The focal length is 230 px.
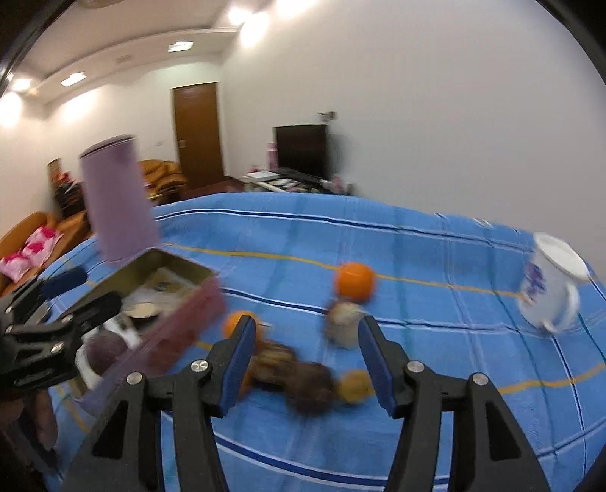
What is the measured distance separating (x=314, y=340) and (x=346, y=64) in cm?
182.8

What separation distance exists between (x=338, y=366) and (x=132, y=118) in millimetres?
4608

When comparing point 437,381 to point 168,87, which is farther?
point 168,87

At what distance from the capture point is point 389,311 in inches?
9.27

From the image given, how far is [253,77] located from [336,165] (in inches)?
75.02

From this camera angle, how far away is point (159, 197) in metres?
2.660

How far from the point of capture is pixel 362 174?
1.546 metres

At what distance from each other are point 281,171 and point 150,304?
2186 mm

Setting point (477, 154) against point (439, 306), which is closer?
point (439, 306)

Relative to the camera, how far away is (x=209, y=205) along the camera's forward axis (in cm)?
40.4

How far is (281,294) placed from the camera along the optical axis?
265 millimetres

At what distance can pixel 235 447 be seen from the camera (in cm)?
11.9

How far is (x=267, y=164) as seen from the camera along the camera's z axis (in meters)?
2.633

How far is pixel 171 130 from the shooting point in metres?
3.130

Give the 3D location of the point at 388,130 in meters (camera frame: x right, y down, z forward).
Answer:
(0.520, -0.820, 1.225)

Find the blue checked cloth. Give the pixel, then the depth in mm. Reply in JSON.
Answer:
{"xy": [365, 440], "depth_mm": 123}

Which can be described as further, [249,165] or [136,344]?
[249,165]

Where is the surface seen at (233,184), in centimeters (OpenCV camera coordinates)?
(-129.3, -136.6, 384.6)
